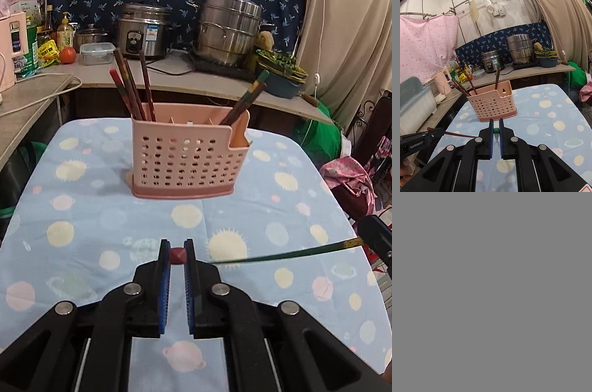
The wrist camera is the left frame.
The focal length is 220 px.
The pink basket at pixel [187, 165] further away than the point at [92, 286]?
Yep.
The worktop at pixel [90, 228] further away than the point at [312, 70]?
Nope.
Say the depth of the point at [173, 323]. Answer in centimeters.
24 cm.
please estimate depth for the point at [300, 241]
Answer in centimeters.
37 cm.
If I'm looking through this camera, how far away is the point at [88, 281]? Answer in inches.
10 in.
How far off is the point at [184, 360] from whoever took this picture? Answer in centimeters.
21 cm.
